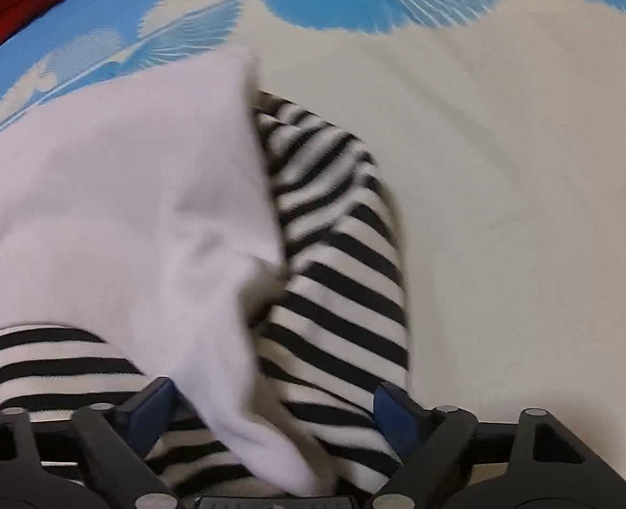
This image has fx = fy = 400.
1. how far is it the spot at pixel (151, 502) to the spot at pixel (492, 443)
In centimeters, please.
7.3
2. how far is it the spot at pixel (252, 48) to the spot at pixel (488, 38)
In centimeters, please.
19.3
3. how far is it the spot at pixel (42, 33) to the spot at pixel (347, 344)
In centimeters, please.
77.7
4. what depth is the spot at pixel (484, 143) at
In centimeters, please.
21.9
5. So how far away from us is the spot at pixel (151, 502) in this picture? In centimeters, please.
5.1
